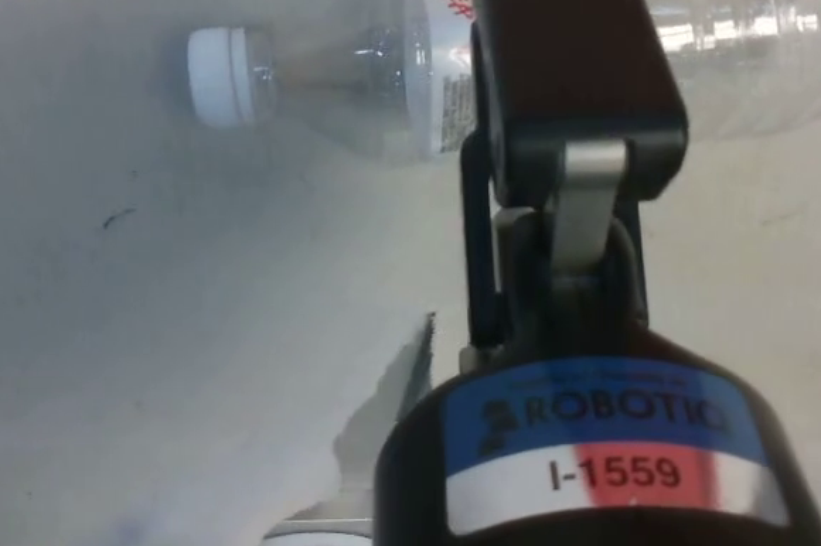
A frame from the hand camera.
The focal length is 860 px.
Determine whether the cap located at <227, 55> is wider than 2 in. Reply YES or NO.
NO
